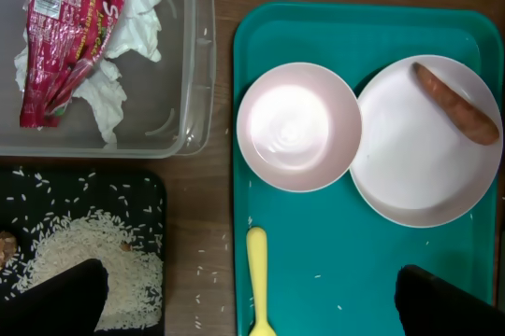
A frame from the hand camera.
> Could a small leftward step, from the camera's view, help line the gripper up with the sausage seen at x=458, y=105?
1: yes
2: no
2
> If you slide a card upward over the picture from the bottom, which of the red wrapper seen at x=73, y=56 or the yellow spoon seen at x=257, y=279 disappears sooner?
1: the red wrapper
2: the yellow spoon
2
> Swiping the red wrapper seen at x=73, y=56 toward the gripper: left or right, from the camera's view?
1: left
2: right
2
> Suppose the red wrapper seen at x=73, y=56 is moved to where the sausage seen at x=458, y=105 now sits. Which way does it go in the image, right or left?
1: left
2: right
2
